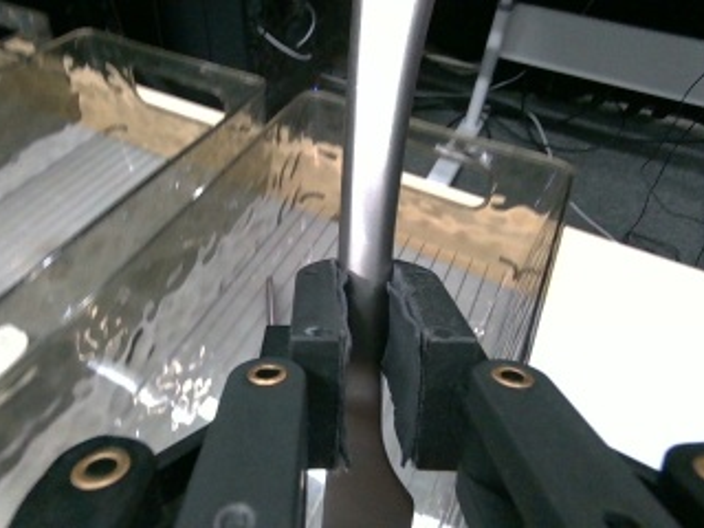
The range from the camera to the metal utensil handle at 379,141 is 8.7 cm.
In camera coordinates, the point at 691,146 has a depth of 154.3 cm.
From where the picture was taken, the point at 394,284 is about 9.9 cm away.
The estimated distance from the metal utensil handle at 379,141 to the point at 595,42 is 155.3 cm.
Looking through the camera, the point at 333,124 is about 28.8 cm away.
